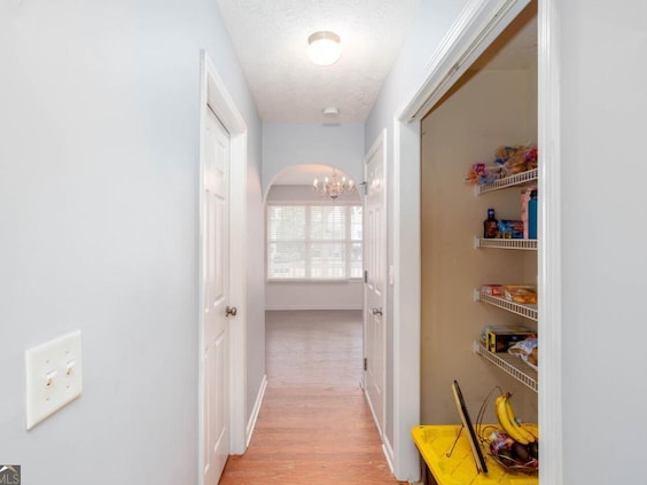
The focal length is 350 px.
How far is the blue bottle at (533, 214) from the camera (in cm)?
170.5
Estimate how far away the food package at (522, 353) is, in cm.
189.8
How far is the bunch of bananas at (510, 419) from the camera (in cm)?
173.0
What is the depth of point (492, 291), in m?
2.166
